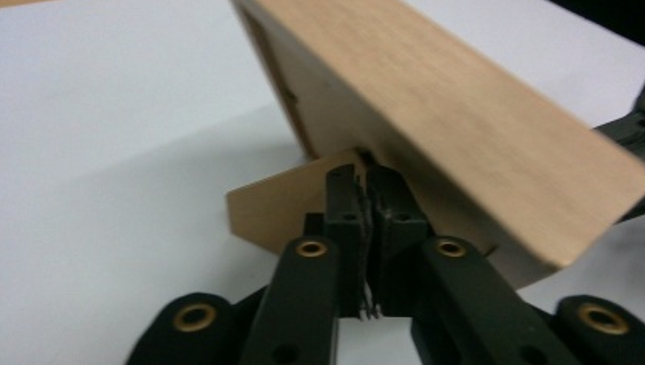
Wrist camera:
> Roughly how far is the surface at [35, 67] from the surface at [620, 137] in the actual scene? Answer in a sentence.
distance from the surface at [35, 67] to the surface at [620, 137] is roughly 30.9 centimeters
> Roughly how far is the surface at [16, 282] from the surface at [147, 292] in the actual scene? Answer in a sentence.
distance from the surface at [16, 282] to the surface at [147, 292] is roughly 5.2 centimeters
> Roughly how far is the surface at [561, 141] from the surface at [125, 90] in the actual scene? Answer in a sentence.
distance from the surface at [561, 141] to the surface at [125, 90] is roughly 24.0 centimeters
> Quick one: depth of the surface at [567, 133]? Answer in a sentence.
The surface at [567, 133] sits 7.7 centimeters from the camera.
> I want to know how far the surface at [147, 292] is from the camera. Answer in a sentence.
The surface at [147, 292] sits 15.0 centimeters from the camera.
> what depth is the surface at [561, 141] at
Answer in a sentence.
In this image, the depth of the surface at [561, 141] is roughly 7.6 centimeters.
